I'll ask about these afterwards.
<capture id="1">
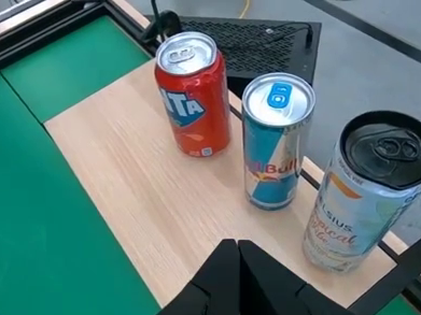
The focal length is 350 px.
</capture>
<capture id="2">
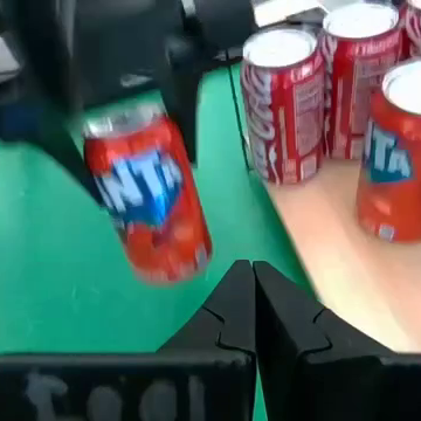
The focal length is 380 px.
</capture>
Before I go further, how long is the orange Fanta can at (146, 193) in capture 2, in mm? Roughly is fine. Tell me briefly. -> 120 mm.
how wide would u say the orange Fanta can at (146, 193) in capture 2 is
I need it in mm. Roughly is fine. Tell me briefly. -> 59 mm, roughly.
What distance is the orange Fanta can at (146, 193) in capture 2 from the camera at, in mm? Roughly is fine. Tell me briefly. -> Estimated at 233 mm.
